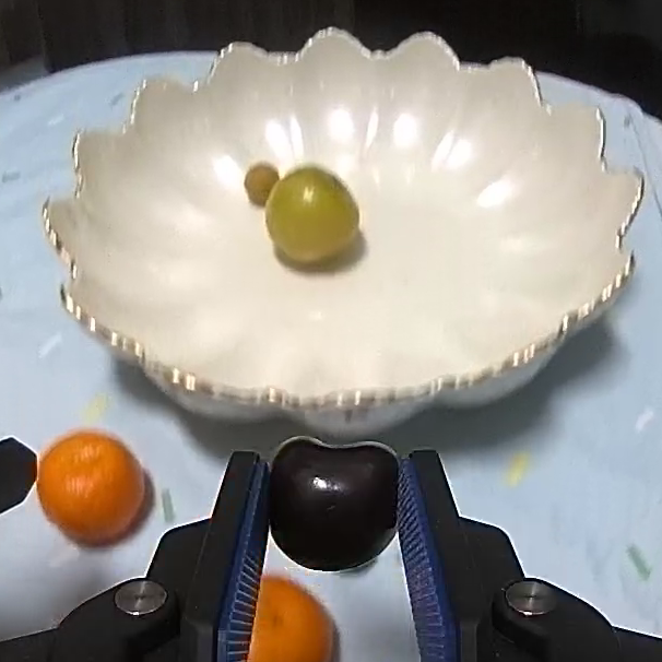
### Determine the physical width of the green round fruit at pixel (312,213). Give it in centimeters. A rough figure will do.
5

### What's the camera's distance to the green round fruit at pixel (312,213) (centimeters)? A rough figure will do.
32

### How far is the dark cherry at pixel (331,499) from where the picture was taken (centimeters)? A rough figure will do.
12

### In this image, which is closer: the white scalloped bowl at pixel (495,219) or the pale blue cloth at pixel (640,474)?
pale blue cloth

